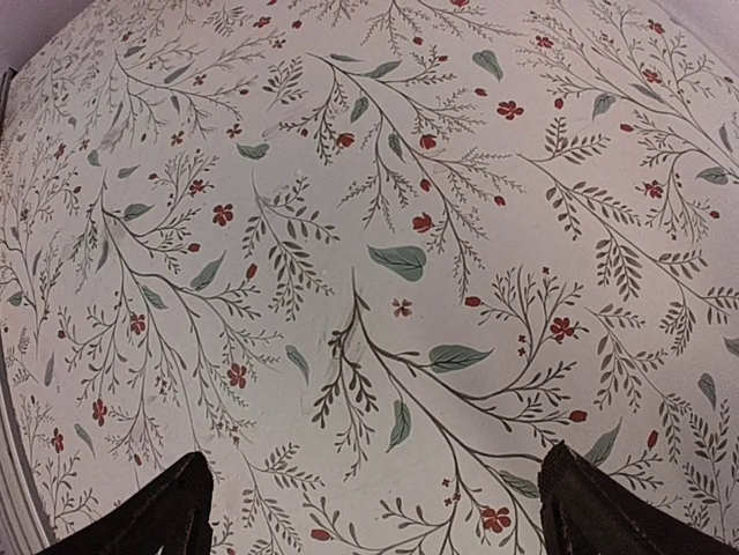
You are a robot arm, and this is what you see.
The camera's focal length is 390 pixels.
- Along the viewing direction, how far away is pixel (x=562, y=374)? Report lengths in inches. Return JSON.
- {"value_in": 7.3}
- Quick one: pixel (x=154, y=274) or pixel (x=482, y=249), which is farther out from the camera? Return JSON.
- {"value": "pixel (x=154, y=274)"}
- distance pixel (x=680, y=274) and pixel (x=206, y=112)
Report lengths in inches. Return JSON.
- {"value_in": 13.9}
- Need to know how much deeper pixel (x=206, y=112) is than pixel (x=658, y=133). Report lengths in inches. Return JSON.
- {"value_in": 2.6}
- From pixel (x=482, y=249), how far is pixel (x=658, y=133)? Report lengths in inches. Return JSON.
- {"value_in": 6.3}
